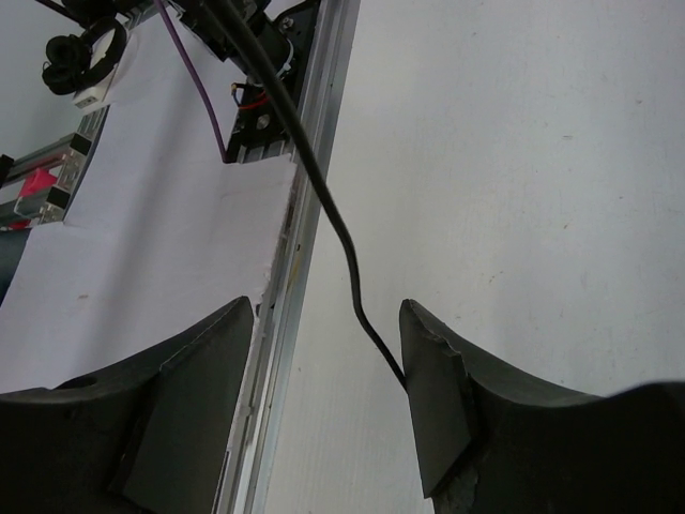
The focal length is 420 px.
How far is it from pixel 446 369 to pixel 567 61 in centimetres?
31.0

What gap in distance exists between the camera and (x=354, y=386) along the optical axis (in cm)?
30.2

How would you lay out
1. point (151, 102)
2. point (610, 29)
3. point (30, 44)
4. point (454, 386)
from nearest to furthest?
point (454, 386), point (610, 29), point (151, 102), point (30, 44)

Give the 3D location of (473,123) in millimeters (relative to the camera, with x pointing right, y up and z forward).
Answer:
(103, 110, 329)

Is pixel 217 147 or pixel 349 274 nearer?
pixel 349 274

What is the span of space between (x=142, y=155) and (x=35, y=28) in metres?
1.31

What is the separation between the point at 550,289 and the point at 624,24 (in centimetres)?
20.1

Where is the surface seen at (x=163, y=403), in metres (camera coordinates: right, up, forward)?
(-0.032, -0.025, 0.074)

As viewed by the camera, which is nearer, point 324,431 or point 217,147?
point 324,431

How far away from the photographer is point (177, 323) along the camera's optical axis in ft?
1.43

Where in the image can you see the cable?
(348, 252)

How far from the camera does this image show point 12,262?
75.4cm

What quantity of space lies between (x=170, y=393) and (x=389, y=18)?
459mm

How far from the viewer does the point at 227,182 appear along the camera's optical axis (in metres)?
0.48

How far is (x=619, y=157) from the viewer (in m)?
0.26

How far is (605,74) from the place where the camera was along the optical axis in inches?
11.27

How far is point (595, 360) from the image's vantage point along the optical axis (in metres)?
0.23

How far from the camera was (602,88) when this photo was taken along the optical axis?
284 millimetres
